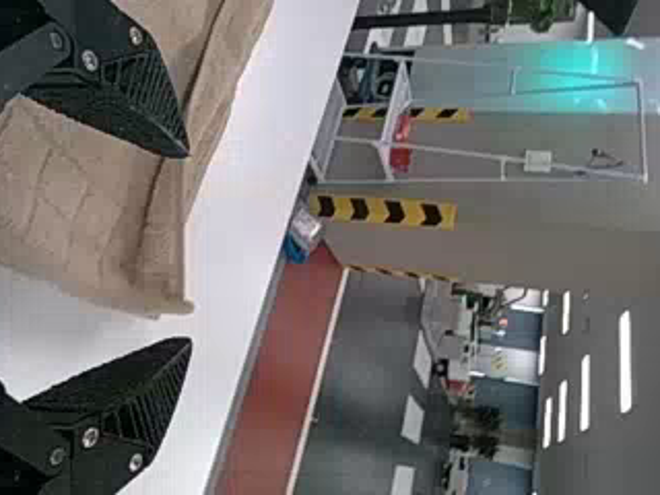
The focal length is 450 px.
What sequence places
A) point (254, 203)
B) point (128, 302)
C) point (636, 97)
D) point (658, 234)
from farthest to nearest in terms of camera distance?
point (636, 97)
point (658, 234)
point (254, 203)
point (128, 302)

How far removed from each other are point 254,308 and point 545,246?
2035 millimetres

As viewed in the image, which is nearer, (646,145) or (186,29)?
(186,29)

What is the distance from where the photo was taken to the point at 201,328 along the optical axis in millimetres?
389

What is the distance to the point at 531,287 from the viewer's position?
2.597m

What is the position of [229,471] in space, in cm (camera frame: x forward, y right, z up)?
(204.4, -44.8, -100.9)

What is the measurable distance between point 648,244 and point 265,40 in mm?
2114

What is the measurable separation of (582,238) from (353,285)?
5.894 feet

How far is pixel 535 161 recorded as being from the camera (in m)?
2.135

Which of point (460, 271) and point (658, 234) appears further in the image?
point (460, 271)

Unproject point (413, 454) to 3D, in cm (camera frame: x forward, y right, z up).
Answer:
(705.8, 133.8, -330.5)

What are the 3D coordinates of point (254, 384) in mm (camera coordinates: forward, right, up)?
(2185, -359, -661)

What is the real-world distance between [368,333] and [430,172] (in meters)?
2.032

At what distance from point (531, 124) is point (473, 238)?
2.189 feet

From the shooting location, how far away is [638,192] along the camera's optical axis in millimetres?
1912

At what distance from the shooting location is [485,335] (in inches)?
493.34

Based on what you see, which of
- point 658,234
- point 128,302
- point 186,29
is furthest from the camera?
point 658,234

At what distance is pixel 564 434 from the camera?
8682 millimetres

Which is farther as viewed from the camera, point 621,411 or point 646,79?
point 621,411

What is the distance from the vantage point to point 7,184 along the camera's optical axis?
0.719 feet

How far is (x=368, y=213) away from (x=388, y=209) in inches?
4.48

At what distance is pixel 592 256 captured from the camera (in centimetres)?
213.1

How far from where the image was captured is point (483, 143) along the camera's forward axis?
2.285m
